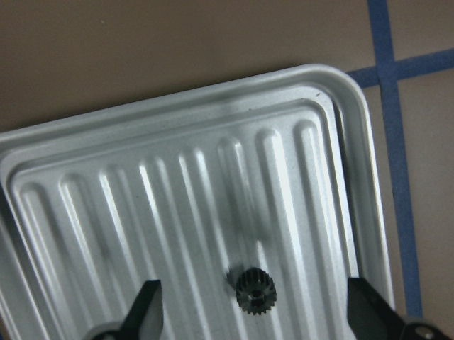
Moving forward 3 cm along where it's aimed, does the hand stay short of the small black bearing gear seen at column 256, row 290?

no

